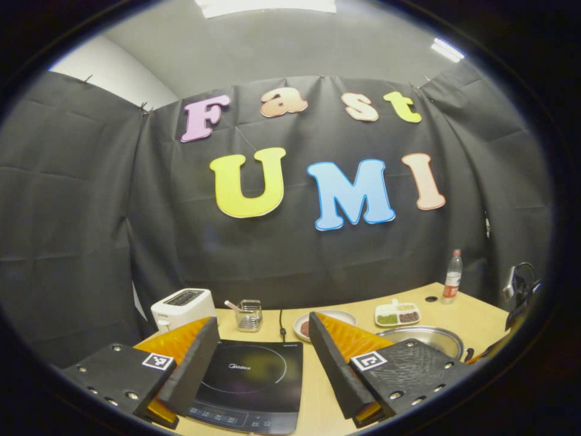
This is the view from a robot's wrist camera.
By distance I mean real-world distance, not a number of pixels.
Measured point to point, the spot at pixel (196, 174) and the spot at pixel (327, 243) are 0.704 m apart.
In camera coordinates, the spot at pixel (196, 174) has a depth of 0.828 m.
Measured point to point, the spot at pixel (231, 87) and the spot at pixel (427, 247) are 1.489 m apart.
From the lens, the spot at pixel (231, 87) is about 0.899 m away.
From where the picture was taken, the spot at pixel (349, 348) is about 0.084 m away.
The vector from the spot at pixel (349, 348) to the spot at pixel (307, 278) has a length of 0.737 m.
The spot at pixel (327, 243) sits 0.800 m from the camera.
